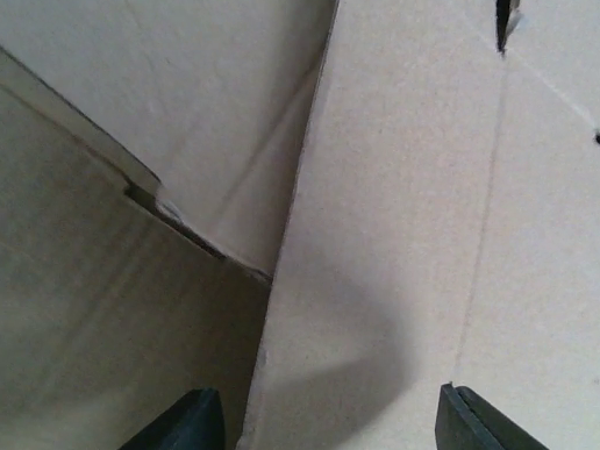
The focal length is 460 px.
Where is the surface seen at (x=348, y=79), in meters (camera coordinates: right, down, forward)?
(0.012, -0.036, 0.115)

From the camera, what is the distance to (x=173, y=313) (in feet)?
0.353

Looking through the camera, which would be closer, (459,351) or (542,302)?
(459,351)

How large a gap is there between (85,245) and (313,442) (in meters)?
0.067

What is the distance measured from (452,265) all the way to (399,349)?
3.1cm

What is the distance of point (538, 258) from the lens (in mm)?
152

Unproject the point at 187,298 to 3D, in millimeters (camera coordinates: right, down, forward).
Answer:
(-26, 17, 109)

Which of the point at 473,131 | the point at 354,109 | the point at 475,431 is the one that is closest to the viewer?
the point at 475,431

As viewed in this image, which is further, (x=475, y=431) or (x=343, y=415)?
(x=343, y=415)

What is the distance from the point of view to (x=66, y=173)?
98 mm

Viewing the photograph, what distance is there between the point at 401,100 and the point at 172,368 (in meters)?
0.090

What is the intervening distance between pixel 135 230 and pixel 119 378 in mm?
33

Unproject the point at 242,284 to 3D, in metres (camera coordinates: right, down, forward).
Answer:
(-0.014, 0.015, 0.115)

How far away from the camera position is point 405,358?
0.118 metres

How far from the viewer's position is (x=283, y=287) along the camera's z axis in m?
0.102

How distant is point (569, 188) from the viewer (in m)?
0.164

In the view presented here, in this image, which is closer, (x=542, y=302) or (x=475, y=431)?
(x=475, y=431)

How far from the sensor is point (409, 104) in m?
0.125

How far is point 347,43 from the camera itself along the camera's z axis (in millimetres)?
115

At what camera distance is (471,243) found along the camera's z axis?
5.32 inches

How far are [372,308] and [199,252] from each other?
45 millimetres

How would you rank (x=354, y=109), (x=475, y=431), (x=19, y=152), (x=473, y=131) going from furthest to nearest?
(x=473, y=131) > (x=354, y=109) > (x=19, y=152) > (x=475, y=431)

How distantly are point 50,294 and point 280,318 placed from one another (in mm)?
48
